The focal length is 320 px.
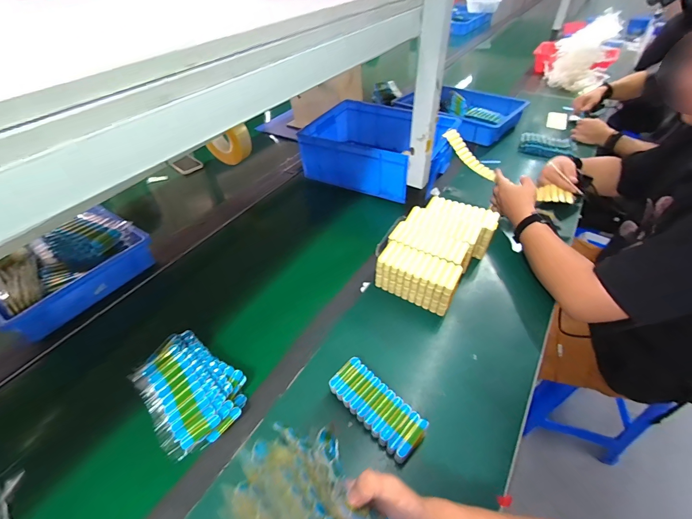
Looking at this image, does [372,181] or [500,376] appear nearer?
[500,376]

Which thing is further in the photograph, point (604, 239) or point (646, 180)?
point (604, 239)

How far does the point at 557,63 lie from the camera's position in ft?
5.03

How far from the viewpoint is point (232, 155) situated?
0.92 m

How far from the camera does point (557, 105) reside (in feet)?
5.45

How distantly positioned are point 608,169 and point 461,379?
0.83m

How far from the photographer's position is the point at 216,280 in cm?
123.2

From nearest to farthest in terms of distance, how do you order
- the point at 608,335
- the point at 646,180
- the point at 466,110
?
the point at 608,335
the point at 646,180
the point at 466,110

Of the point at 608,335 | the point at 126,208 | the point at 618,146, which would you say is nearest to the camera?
the point at 608,335

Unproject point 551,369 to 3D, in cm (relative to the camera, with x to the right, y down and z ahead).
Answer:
(52.6, 28.2, 82.1)

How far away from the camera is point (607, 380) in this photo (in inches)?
30.74

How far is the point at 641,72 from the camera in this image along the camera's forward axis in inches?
53.31

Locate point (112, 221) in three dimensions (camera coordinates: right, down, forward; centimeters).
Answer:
(-56.8, -9.2, 77.9)

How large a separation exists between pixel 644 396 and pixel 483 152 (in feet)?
2.78

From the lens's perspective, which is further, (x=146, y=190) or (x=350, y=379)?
(x=146, y=190)

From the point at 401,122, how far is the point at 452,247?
22.31 inches

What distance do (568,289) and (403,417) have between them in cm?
41.2

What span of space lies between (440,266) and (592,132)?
978mm

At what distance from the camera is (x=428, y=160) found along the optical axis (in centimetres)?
74.1

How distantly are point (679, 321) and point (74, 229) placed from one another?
130.0 cm

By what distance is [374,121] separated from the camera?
3.592 ft

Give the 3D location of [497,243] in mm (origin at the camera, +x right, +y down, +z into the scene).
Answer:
(390, -41, 828)

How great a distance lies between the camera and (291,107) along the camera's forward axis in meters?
1.31
